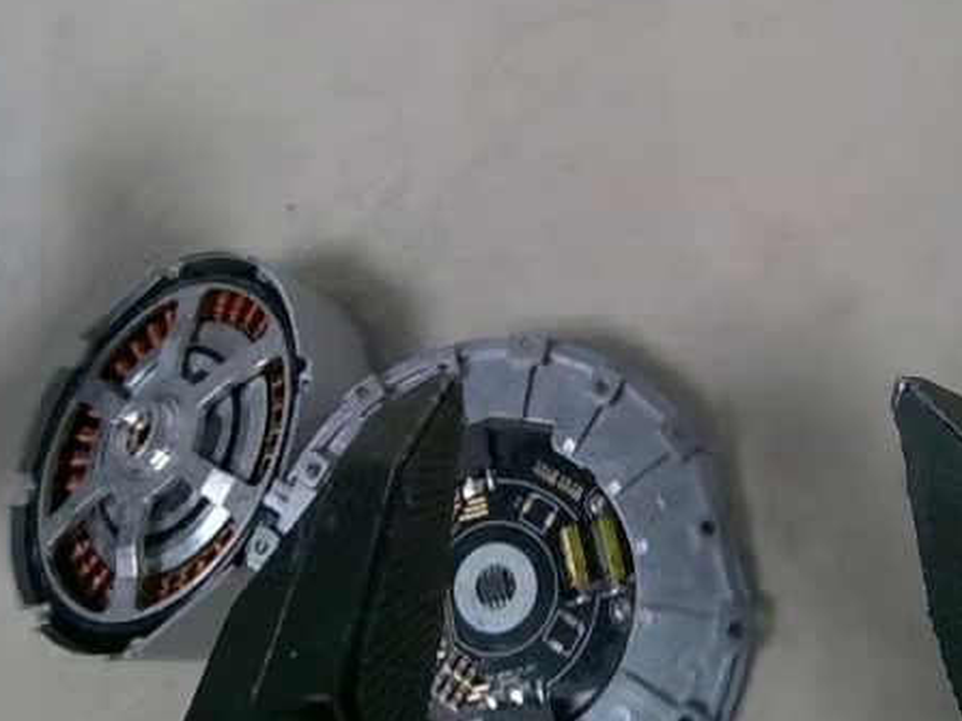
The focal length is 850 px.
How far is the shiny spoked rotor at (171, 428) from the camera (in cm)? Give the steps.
Physical size ≈ 8.8 cm
Edge pixels: (65, 642), (254, 262)
Apparent size = √((254 − 65)² + (642 − 262)²) = 424 px
Distance = focal length × physical size ÷ apparent size = 850 × 8.8 ÷ 424 = 17.6 cm
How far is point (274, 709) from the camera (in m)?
0.06
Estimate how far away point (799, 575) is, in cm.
13.7
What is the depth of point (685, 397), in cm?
15.6
